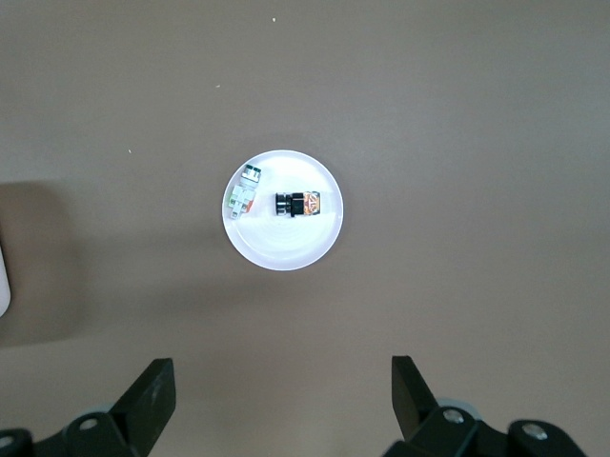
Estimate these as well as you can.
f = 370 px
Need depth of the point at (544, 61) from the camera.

566 millimetres, roughly.

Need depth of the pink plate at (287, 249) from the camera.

586 millimetres, roughly.

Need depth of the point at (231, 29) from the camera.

545 millimetres, roughly.

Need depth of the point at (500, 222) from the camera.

595 millimetres, roughly.

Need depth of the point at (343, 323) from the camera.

607 millimetres, roughly.

